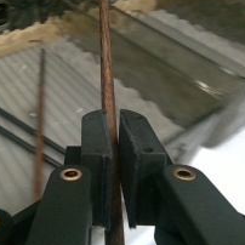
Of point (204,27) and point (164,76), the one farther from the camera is point (204,27).
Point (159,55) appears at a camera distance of 238 mm.
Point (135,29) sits 248 mm from the camera.
